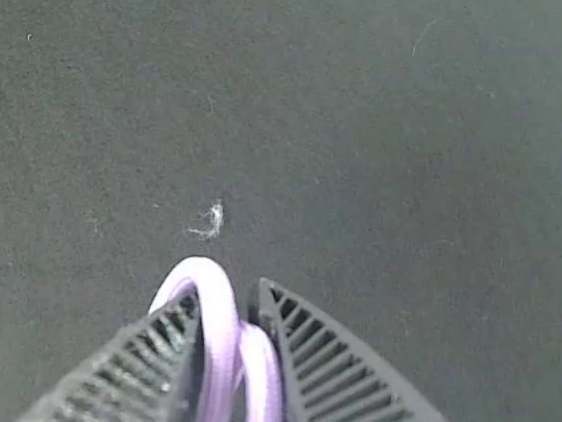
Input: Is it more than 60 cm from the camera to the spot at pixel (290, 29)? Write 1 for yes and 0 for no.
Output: 0
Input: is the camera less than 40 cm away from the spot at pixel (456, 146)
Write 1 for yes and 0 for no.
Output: 1
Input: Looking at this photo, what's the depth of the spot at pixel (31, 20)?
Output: ~30.5 cm
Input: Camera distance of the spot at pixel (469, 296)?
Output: ~28.3 cm
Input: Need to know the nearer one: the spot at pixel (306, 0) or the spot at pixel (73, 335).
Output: the spot at pixel (73, 335)
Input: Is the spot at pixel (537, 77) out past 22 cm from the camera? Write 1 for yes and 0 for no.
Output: 1
